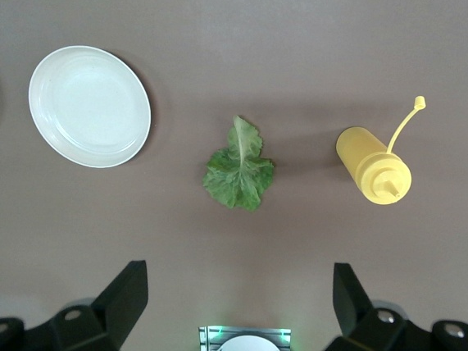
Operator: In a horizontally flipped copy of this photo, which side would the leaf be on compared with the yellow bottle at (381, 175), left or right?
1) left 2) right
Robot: 2
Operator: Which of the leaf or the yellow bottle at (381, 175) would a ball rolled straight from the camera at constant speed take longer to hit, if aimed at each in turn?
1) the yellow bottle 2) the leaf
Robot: 2
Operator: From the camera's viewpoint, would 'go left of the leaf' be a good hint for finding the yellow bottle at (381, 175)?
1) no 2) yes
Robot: 1
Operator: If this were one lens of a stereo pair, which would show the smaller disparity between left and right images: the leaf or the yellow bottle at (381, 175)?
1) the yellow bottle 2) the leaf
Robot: 2
